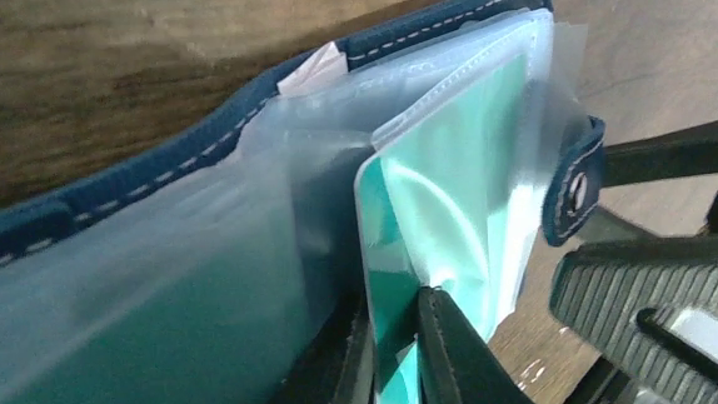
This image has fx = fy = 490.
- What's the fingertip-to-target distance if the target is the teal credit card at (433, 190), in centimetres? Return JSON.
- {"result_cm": 2.9}
